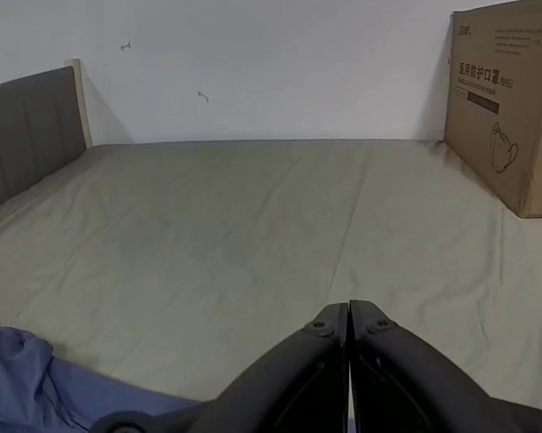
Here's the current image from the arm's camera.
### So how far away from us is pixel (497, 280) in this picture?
423 mm

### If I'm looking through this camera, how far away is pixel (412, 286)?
454 mm

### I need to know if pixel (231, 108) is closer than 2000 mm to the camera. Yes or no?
yes

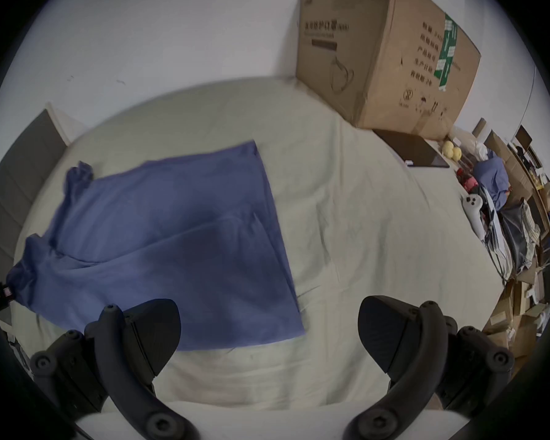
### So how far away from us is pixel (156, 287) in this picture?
185 mm

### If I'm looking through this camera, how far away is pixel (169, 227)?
231 mm

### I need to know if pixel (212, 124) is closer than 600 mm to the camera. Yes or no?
yes

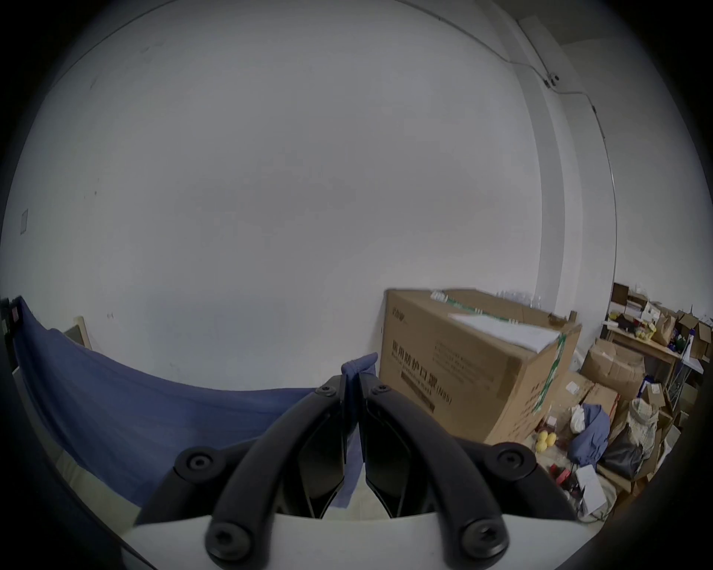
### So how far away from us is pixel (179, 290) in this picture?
603 mm

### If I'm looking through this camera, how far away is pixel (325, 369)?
854 mm

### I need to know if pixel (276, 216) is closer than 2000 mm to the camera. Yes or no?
yes

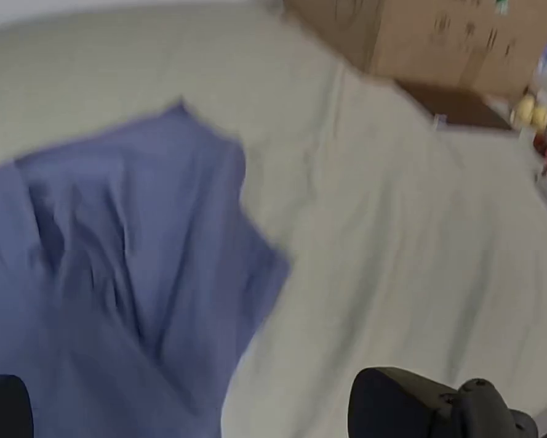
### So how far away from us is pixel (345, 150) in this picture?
462 mm

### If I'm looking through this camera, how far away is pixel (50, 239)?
279 mm

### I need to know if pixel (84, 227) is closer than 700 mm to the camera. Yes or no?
yes

